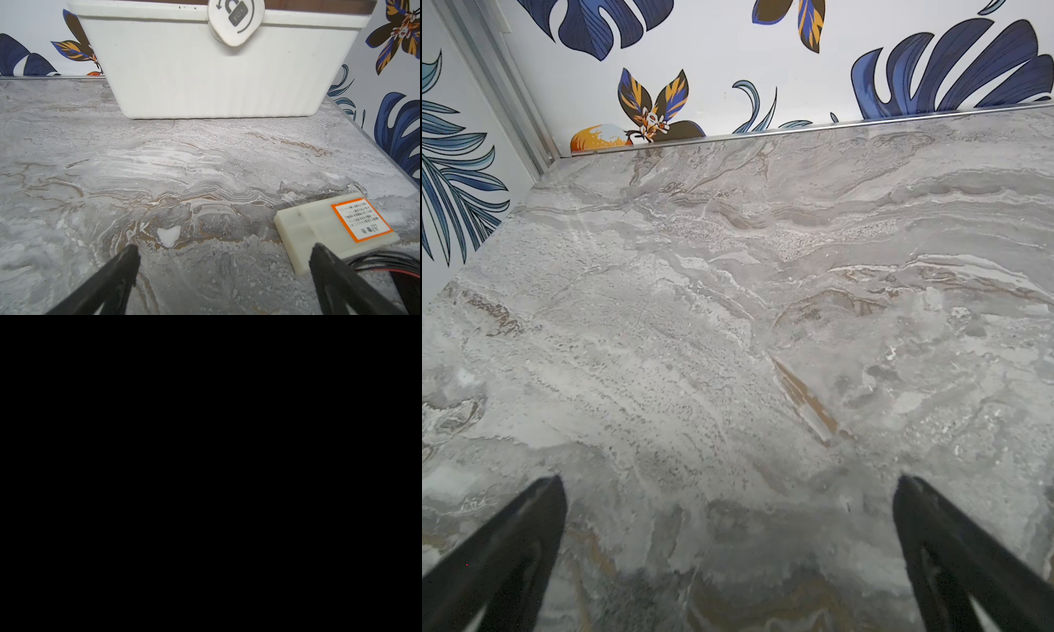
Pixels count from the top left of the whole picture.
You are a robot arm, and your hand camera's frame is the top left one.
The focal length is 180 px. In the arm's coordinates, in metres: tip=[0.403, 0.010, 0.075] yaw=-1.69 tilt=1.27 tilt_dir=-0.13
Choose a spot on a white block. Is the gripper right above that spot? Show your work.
White block: at (322, 226)
Spot straight below the gripper: (221, 286)
Offset right in the image ≈ 0.091 m
Offset up in the image ≈ 0.042 m
Image right, in the arm's axes = (cos(yaw), sin(yaw)) = (cos(-1.69), sin(-1.69)) = (-0.119, -0.993)
Image up, in the arm's axes = (-sin(yaw), cos(yaw)) = (0.993, -0.119)
Move = offset right × image right + offset up × image up = 0.091 × (-0.119, -0.993) + 0.042 × (0.993, -0.119) = (0.031, -0.095) m
Target = tip + move = (0.403, 0.010) + (0.031, -0.095) = (0.434, -0.085) m
Distance to move = √(0.031² + (-0.095)²) = 0.100 m
Lined up (within 0.02 m)? 0.100 ≥ 0.02, so no
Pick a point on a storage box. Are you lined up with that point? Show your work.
Storage box: at (213, 69)
Spot straight below the gripper: (221, 286)
Offset right in the image ≈ -0.020 m
Offset up in the image ≈ 0.194 m
Image right, in the arm's axes = (cos(yaw), sin(yaw)) = (cos(-1.69), sin(-1.69)) = (-0.119, -0.993)
Image up, in the arm's axes = (-sin(yaw), cos(yaw)) = (0.993, -0.119)
Move = offset right × image right + offset up × image up = -0.020 × (-0.119, -0.993) + 0.194 × (0.993, -0.119) = (0.195, -0.003) m
Target = tip + move = (0.403, 0.010) + (0.195, -0.003) = (0.598, 0.007) m
Distance to move = √(0.195² + (-0.003)²) = 0.195 m
Lined up (within 0.02 m)? 0.195 ≥ 0.02, so no
